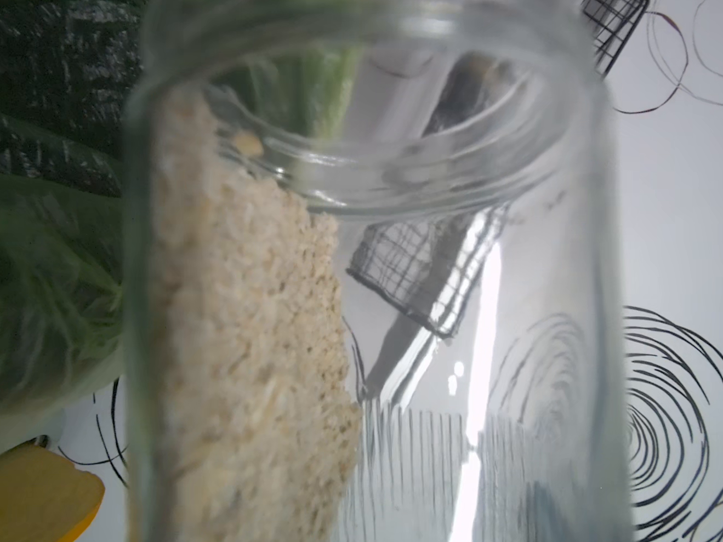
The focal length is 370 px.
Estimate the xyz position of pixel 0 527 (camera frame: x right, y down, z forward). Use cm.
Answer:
(-23.5, 15.7, 24.7)

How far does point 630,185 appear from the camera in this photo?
16.80 inches

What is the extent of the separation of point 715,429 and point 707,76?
397mm

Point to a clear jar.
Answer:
(493, 360)

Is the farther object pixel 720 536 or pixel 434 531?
pixel 720 536

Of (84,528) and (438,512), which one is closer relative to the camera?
(438,512)

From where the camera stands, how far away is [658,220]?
421 mm

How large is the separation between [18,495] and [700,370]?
2.185 feet

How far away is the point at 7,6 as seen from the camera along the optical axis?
0.178 m

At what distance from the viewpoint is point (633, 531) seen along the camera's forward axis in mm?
404

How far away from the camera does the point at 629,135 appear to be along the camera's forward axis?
43.1 cm

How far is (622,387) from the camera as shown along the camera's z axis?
40.0cm

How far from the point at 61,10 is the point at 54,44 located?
0.015 m

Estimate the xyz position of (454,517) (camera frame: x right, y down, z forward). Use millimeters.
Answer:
(20, 49, 75)

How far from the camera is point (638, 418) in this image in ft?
1.356

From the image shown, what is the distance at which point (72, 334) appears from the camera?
0.117 m

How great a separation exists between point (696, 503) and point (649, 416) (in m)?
0.114

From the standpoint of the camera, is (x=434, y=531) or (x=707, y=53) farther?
(x=707, y=53)
